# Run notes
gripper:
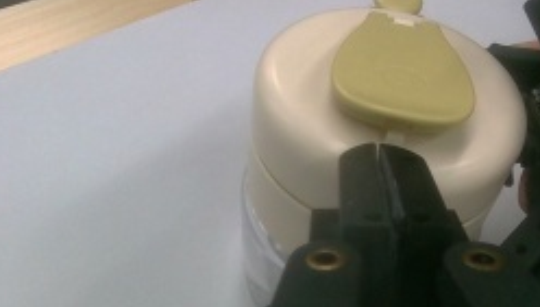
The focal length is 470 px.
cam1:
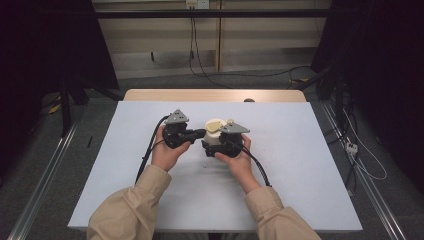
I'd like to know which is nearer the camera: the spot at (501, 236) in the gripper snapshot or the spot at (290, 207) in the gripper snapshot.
The spot at (290, 207) in the gripper snapshot
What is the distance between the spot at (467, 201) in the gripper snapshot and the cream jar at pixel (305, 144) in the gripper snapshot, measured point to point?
3.5 centimeters
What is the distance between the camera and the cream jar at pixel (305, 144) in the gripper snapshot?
9.5 centimeters
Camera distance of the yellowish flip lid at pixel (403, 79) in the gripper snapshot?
9.3 centimeters
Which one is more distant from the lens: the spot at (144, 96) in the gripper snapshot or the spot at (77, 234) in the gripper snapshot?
The spot at (144, 96) in the gripper snapshot
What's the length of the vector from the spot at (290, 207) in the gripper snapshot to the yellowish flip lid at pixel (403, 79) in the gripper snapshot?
3.9 centimeters
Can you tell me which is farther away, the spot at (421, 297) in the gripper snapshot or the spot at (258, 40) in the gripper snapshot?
The spot at (258, 40) in the gripper snapshot
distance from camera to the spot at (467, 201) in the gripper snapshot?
9.3 centimeters
